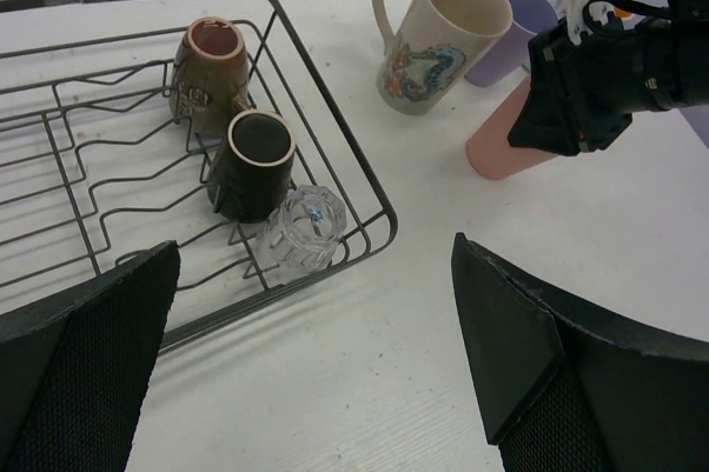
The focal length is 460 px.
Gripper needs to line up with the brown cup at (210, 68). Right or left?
left
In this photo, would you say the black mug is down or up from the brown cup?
down
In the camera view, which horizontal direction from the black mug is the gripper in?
right
